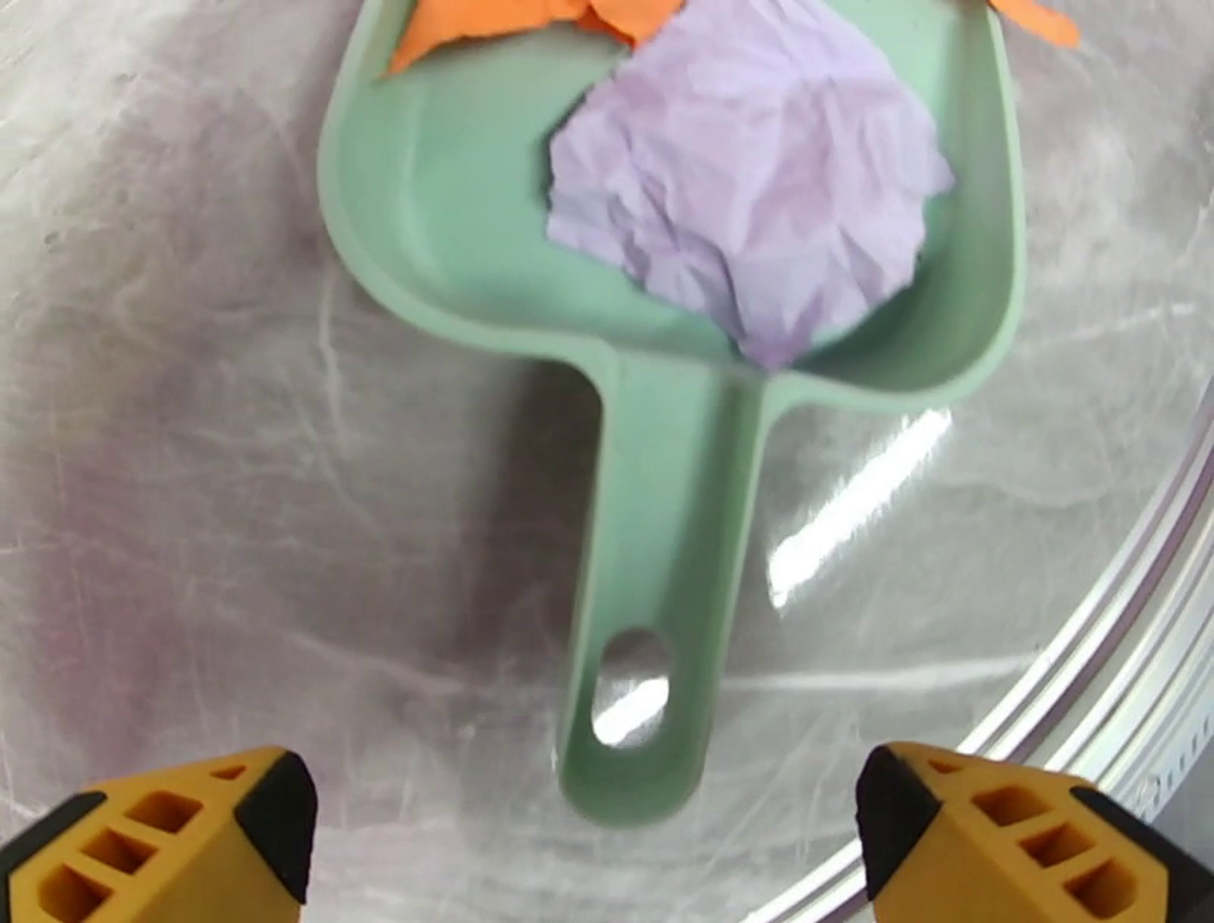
If the image is turned a quarter turn clockwise, does the handle end up higher or lower than the mint-green plastic dustpan?
a: lower
b: higher
a
If this photo were mirrored horizontally, would the handle appear to the right or left of the mint-green plastic dustpan?
a: left
b: right
a
Suppose the image is a map with north at the bottom. Is the mint-green plastic dustpan north of the handle?
a: no
b: yes
a
